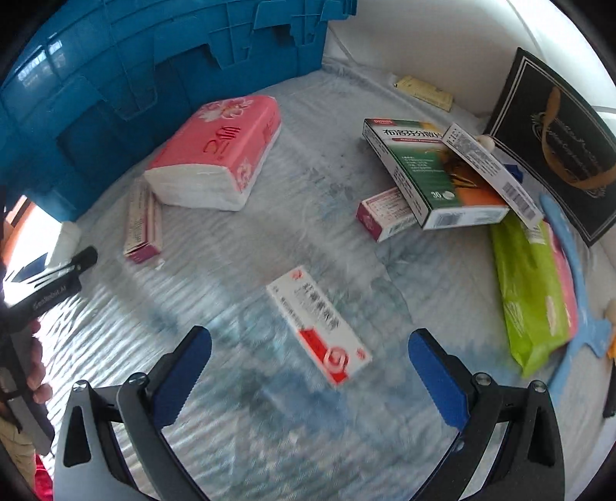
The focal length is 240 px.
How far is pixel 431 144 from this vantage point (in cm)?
17.6

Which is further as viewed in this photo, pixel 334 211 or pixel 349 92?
pixel 349 92

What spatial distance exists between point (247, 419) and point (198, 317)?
2.91 inches

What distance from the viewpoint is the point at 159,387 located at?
62 mm

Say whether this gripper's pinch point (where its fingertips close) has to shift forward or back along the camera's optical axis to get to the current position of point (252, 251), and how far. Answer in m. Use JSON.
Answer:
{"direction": "forward", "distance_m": 0.038}

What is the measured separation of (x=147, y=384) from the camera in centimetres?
6.2

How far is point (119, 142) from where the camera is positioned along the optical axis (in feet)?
0.585

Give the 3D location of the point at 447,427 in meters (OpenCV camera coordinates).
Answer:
(0.093, 0.110, 0.106)

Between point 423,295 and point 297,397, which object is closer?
point 297,397

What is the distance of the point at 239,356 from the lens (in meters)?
0.134

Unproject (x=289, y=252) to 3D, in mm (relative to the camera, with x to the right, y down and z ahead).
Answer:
(-12, -6, 166)

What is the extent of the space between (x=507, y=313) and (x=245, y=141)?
24.1 cm

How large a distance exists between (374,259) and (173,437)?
18.9 centimetres

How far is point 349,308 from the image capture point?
0.147 meters

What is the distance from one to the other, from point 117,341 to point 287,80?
42.6 centimetres

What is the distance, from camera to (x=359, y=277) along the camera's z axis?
0.515ft

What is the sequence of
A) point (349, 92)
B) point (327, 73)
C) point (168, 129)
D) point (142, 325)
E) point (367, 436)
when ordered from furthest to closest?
point (327, 73) > point (349, 92) > point (168, 129) > point (142, 325) > point (367, 436)

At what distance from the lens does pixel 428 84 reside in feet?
1.044

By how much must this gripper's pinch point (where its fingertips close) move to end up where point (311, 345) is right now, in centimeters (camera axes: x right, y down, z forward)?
(0.2, 1.5, 0.7)

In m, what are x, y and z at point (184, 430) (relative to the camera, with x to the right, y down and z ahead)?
(-0.079, 0.110, 0.109)

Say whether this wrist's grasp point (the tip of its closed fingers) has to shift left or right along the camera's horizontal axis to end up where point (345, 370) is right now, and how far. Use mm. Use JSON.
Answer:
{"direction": "right", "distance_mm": 22}

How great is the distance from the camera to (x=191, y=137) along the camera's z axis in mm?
160

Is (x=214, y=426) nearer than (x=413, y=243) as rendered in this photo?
Yes

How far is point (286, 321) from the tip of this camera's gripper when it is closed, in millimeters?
21

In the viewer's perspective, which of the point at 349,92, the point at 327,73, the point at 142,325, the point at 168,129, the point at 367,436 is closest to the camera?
the point at 367,436

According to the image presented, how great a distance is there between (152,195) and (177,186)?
0.042 metres

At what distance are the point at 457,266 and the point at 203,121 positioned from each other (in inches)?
9.71
